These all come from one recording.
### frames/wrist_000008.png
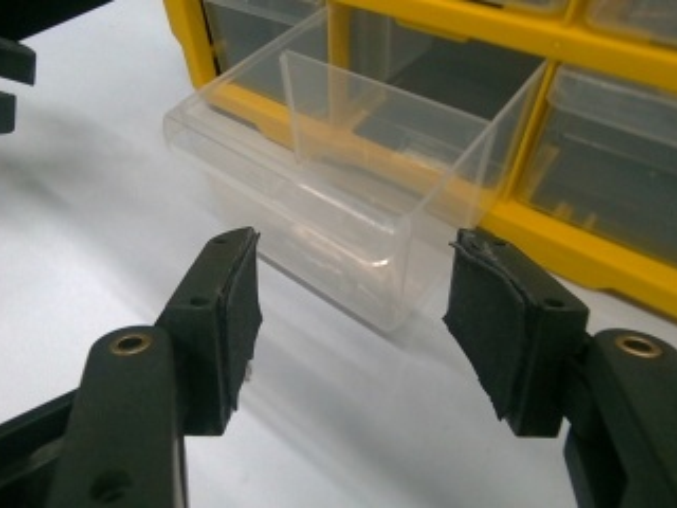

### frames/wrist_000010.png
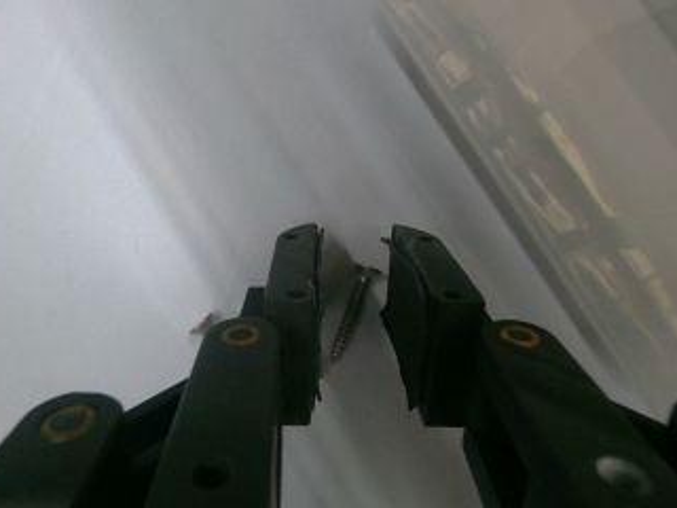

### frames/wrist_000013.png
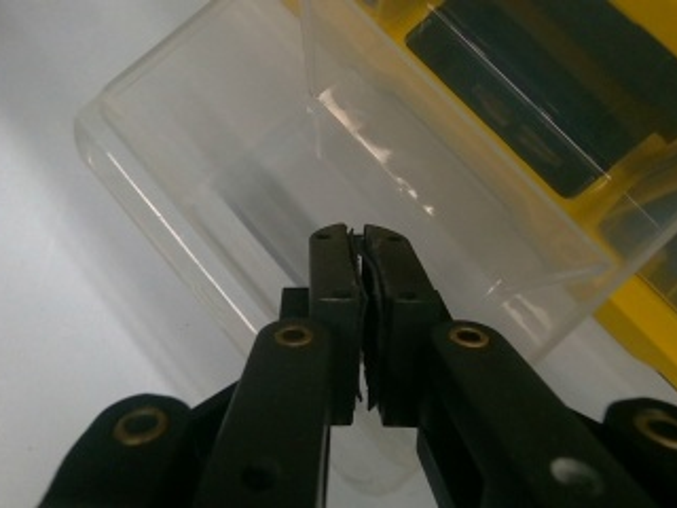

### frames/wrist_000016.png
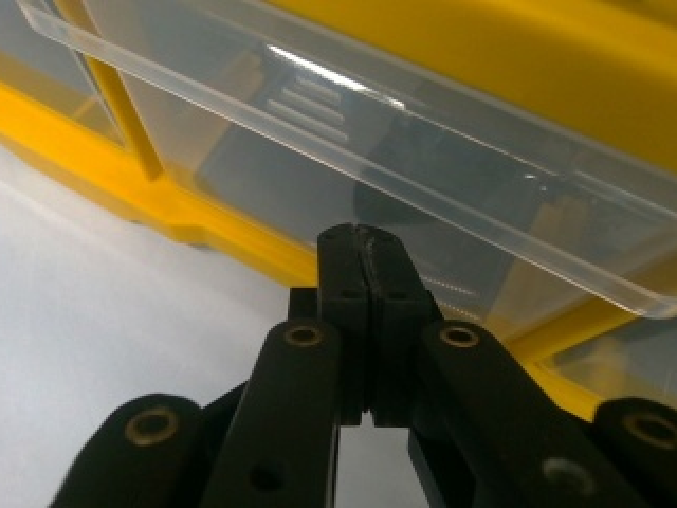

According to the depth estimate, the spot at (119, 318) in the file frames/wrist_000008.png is 0.243 m from the camera.
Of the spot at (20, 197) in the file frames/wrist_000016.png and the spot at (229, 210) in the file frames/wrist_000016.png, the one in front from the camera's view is the spot at (229, 210) in the file frames/wrist_000016.png.
